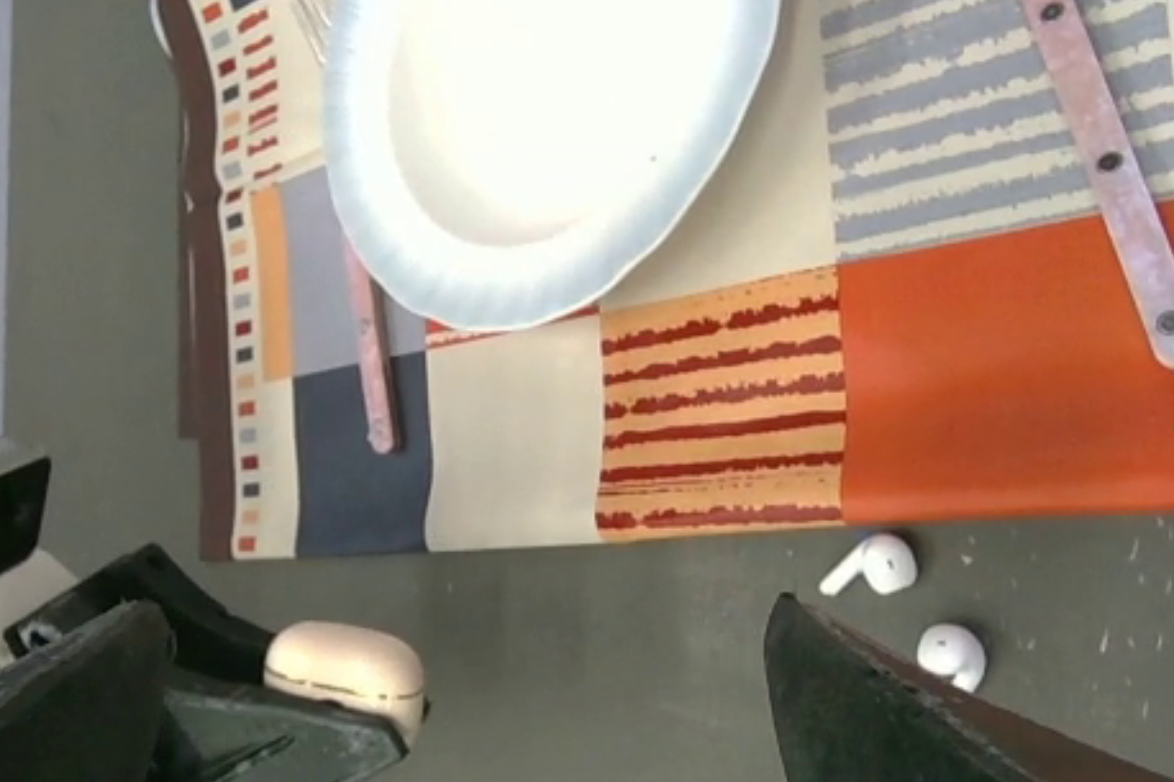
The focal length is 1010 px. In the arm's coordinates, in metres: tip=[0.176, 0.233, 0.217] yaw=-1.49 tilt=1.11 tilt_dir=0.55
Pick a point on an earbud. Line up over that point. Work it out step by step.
Earbud: pixel (883, 557)
Going straight down, the gripper lands at: (925, 586)
Gap right in the image: about -0.008 m
Gap up in the image: about 0.009 m
Image right, in the arm's axes = (cos(yaw), sin(yaw)) = (cos(-1.49), sin(-1.49)) = (0.081, -0.997)
Image up, in the arm's axes = (-sin(yaw), cos(yaw)) = (0.997, 0.081)
Move = gap right * image right + gap up * image up = -0.008 * (0.081, -0.997) + 0.009 * (0.997, 0.081) = (0.008, 0.009) m
New position = tip + move = (0.176, 0.233) + (0.008, 0.009) = (0.184, 0.242) m
Distance to move = sqrt(0.008^2 + 0.009^2) = 0.012 m
Lined up before the move (within 0.02 m)? 0.012 < 0.02, so yes
